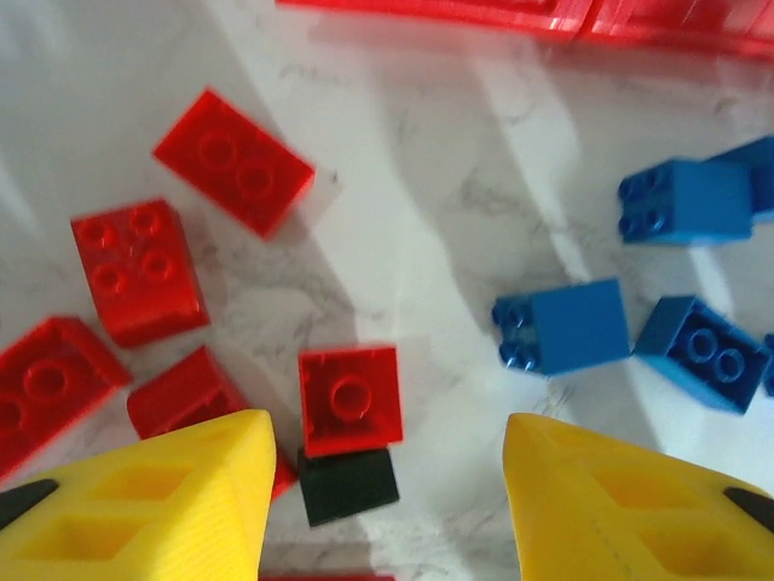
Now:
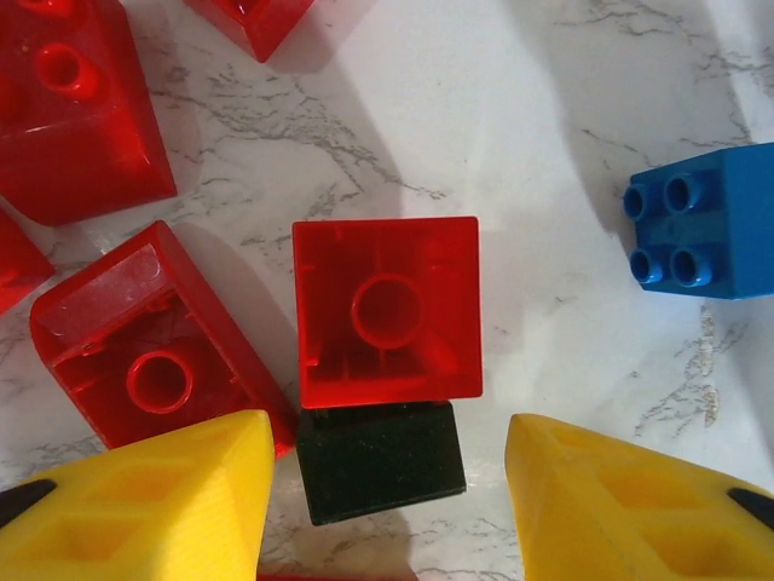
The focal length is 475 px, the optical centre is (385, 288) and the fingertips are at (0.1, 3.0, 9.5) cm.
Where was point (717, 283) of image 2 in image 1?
[537, 368]
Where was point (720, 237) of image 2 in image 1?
[535, 341]
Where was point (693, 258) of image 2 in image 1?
[524, 353]
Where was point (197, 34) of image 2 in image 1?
[223, 224]
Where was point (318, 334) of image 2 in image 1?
[312, 415]
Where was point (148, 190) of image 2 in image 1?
[195, 325]
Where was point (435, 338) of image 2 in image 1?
[377, 412]
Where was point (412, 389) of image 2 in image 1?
[365, 442]
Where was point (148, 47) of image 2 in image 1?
[192, 234]
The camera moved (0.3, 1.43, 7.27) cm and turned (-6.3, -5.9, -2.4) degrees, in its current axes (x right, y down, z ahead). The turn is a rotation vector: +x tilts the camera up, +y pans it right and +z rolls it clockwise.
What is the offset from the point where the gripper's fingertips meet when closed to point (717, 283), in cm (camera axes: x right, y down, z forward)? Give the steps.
Match in image 1: (537, 368)
Lens distortion: small
With the camera's turn undone = (537, 368) rotated by (6.3, 5.9, 2.4) degrees = (588, 325)
Disparity in x = 588 - 717 = -129 px
Pixels from centre = 588 - 385 = 203 px
Depth = (focal length × move right - pixels from centre × move ahead) / disparity = (475 × 0.3 - 203 × 7.27) / (-129) = (142.5 - 1475.81) / (-129) = -1333.31 / (-129) = 10.3 cm
Right of the camera = (x - centre x) × depth / focal length = (717 - 385) × 10.3 / 475 = 7.2 cm
Down from the camera = (y - centre y) × depth / focal length = (283 - 288) × 10.3 / 475 = -0.1 cm
From the fingertips = (right, down, depth) - fingertips = (7.2, -0.1, 10.3) - (0.1, 3.0, 9.5) = (7.1, -3.1, 0.8) cm
Would closing now pinch that exact spot? no
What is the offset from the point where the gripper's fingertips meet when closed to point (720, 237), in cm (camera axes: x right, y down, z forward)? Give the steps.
Match in image 1: (535, 341)
Lens distortion: small
With the camera's turn undone = (535, 341) rotated by (6.3, 5.9, 2.4) degrees = (588, 297)
Disparity in x = 588 - 720 = -132 px
Pixels from centre = 588 - 385 = 203 px
Depth = (focal length × move right - pixels from centre × move ahead) / disparity = (475 × 0.3 - 203 × 7.27) / (-132) = (142.5 - 1475.81) / (-132) = -1333.31 / (-132) = 10.1 cm
Right of the camera = (x - centre x) × depth / focal length = (720 - 385) × 10.1 / 475 = 7.1 cm
Down from the camera = (y - centre y) × depth / focal length = (237 - 288) × 10.1 / 475 = -1.1 cm
From the fingertips = (right, down, depth) - fingertips = (7.1, -1.1, 10.1) - (0.1, 3.0, 9.5) = (7.0, -4.1, 0.6) cm
Would closing now pinch that exact spot? no
